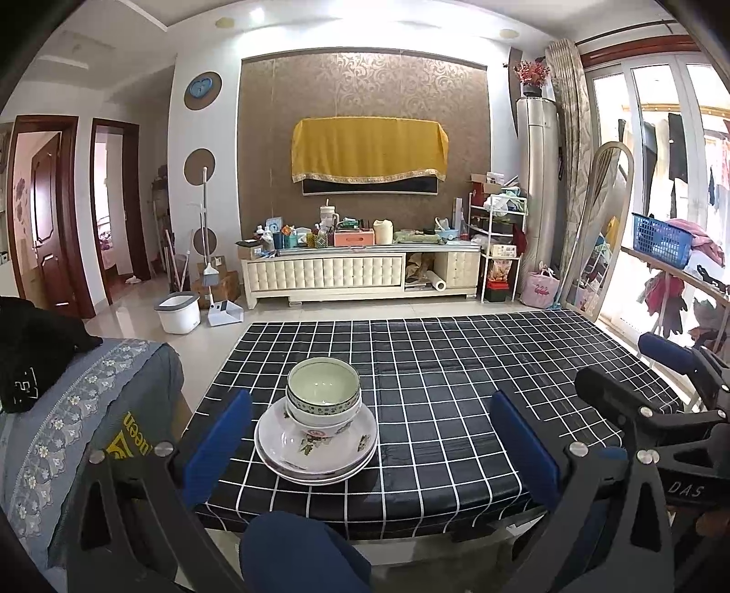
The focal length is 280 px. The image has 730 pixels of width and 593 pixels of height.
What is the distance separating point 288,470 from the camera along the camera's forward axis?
0.301 metres

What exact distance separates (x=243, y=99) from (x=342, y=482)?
8.267 ft

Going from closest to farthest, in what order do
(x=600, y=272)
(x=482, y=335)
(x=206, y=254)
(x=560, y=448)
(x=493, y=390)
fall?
1. (x=560, y=448)
2. (x=493, y=390)
3. (x=482, y=335)
4. (x=206, y=254)
5. (x=600, y=272)

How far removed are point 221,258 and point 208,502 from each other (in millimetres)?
1996

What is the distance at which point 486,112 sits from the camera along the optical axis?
1834 millimetres

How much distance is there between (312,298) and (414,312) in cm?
71.6

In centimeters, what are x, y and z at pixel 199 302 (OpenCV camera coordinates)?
(-122.9, -2.5, 175.2)

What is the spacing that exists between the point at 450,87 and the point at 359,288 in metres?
1.880

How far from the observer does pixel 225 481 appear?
31.4 centimetres

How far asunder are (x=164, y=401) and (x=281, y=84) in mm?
2283

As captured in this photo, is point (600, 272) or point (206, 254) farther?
point (600, 272)

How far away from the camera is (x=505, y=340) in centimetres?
69.7

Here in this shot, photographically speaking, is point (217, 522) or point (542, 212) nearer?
point (217, 522)

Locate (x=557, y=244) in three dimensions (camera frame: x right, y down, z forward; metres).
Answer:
(1.594, -0.521, 1.949)

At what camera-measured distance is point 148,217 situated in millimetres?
2542

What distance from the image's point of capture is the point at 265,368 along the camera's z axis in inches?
23.34

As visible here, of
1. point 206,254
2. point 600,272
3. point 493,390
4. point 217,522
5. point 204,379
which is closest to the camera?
point 217,522

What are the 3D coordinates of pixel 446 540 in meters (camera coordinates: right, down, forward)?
(0.184, 0.559, 0.472)

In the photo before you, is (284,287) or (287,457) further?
(284,287)

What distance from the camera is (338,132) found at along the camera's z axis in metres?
1.775

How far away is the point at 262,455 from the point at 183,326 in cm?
160.2

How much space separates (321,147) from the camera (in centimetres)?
180.3

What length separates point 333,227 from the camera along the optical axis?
1853 millimetres
